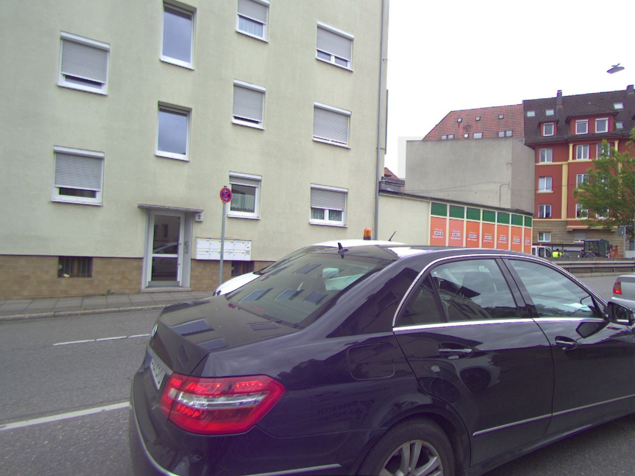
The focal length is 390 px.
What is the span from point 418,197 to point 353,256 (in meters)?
15.1

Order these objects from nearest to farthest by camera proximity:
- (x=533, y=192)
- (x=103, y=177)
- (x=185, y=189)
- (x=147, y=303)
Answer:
(x=147, y=303) < (x=103, y=177) < (x=185, y=189) < (x=533, y=192)

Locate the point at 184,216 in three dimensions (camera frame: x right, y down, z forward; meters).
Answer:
(-4.08, -0.64, 12.34)

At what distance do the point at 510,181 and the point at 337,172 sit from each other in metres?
40.3

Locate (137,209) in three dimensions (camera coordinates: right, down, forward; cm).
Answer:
(-509, -78, 1147)

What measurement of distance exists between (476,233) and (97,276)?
15.8m

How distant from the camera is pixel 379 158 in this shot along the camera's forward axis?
15724 millimetres

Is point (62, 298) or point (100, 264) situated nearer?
point (62, 298)

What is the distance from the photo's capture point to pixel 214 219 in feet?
41.1

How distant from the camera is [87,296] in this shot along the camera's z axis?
1037 cm

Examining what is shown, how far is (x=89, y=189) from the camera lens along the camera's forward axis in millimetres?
11145

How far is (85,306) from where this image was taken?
904cm

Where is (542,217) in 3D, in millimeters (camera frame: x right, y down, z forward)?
(27246, -2418, 45713)

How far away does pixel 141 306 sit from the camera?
9.50m

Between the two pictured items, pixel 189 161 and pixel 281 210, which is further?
pixel 281 210

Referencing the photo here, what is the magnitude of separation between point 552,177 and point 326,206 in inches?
1657

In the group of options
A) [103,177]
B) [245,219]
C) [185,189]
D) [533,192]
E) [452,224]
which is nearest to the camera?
[103,177]

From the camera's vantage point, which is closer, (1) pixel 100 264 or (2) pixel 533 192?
(1) pixel 100 264

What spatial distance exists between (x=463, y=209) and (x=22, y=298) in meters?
16.5

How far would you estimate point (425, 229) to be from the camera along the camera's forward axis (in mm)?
17037

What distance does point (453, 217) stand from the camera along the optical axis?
703 inches

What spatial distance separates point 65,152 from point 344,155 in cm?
875

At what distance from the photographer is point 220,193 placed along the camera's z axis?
35.8ft
